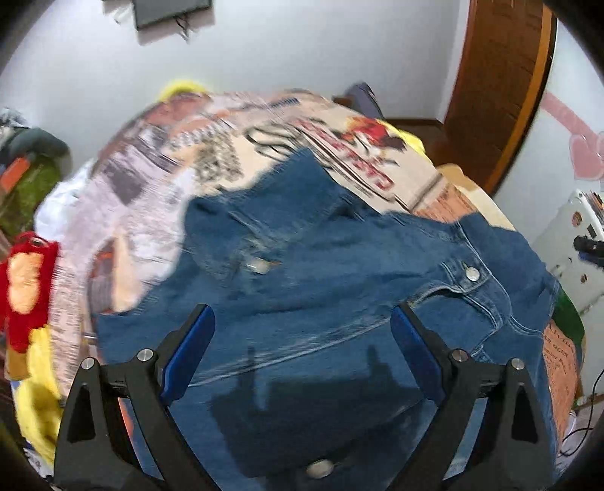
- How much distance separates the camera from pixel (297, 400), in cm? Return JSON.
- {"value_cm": 16.2}
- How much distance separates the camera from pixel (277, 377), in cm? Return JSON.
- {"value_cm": 17.7}
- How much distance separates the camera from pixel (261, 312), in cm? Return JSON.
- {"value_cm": 21.5}
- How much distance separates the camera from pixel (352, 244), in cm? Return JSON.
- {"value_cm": 25.6}
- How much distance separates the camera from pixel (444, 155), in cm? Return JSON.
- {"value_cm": 146.5}
